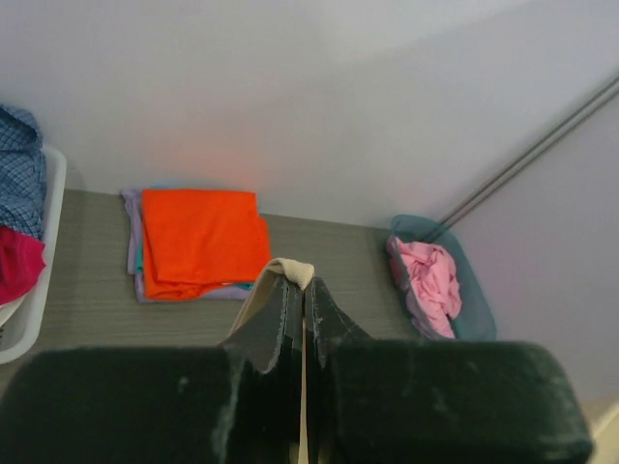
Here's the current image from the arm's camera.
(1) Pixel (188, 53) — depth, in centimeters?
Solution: About 52.9 cm
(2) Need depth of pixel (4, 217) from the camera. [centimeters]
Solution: About 47.3 cm
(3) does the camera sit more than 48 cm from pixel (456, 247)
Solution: Yes
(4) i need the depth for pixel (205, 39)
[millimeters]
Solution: About 518 mm
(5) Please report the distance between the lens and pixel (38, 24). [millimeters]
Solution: About 459 mm
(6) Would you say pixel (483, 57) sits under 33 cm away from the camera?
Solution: No
